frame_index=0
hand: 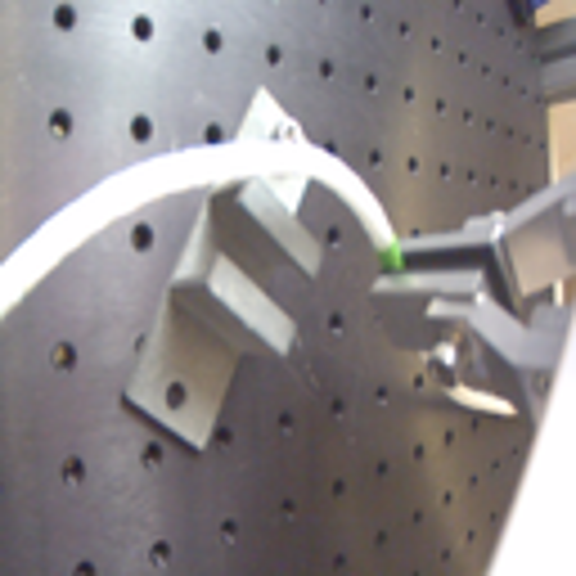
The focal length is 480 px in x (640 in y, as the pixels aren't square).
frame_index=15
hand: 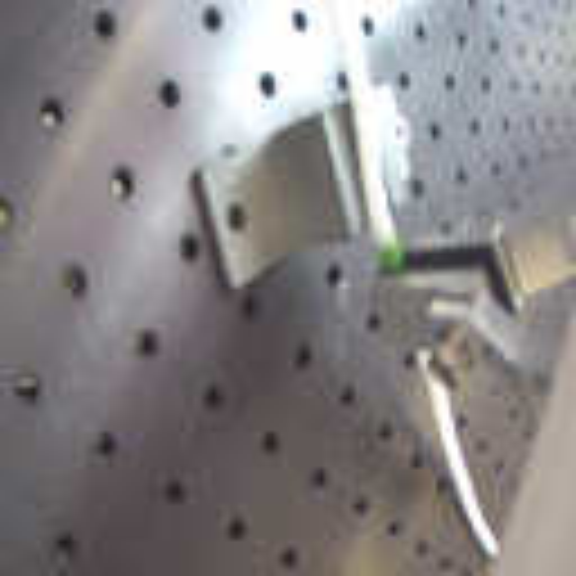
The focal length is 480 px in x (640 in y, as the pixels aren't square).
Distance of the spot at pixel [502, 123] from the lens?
Maybe 24.5 centimetres.
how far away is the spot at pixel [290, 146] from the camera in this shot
14.1 centimetres from the camera.
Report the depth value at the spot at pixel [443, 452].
I'd say 20.9 centimetres.
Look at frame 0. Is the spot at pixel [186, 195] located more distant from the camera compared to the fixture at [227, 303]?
Yes
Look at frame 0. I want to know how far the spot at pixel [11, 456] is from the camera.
Around 11.0 centimetres.
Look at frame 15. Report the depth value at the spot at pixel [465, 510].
22.1 centimetres from the camera.
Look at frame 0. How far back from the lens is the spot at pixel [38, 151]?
Somewhere near 11.5 centimetres.
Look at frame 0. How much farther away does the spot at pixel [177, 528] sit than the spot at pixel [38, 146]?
Estimated 2.5 centimetres.
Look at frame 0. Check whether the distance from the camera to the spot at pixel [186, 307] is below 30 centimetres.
Yes
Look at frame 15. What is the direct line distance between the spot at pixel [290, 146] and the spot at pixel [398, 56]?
7.7 centimetres
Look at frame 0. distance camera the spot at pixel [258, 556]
15.7 centimetres, roughly.
